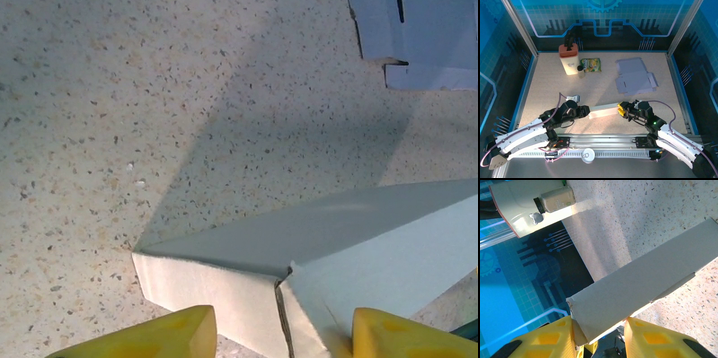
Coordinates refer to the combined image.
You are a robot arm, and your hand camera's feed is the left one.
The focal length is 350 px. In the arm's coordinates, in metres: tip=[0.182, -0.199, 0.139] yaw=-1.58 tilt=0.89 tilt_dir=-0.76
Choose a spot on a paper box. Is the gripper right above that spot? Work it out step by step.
Paper box: at (350, 243)
Where the gripper would land: (279, 325)
Gap right in the image: about 0.027 m
Gap up in the image: about 0.021 m
Image right, in the arm's axes = (cos(yaw), sin(yaw)) = (cos(-1.58), sin(-1.58)) = (-0.009, -1.000)
Image up, in the arm's axes = (-sin(yaw), cos(yaw)) = (1.000, -0.009)
Move = gap right * image right + gap up * image up = 0.027 * (-0.009, -1.000) + 0.021 * (1.000, -0.009) = (0.021, -0.027) m
Goal = tip + move = (0.182, -0.199) + (0.021, -0.027) = (0.203, -0.226) m
Length of the move = sqrt(0.021^2 + (-0.027)^2) = 0.034 m
Lined up (within 0.02 m)? 0.034 >= 0.02, so no
